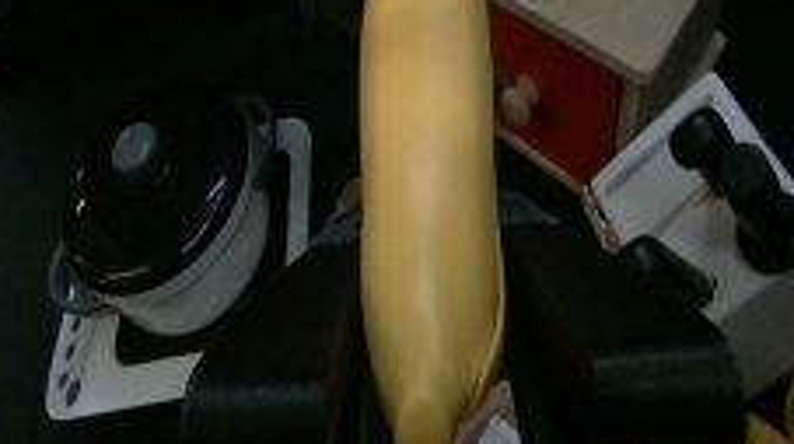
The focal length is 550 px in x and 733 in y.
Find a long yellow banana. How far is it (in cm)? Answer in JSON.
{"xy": [428, 162], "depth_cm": 9.6}
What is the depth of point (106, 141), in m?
0.32
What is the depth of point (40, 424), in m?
0.35
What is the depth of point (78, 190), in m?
0.31
